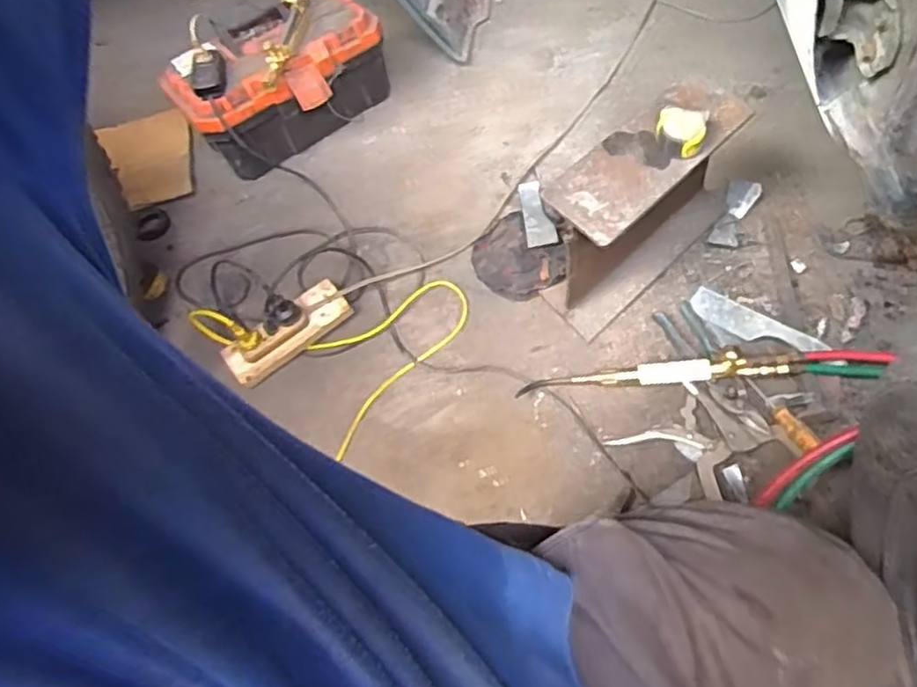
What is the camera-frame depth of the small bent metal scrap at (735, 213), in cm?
119.0
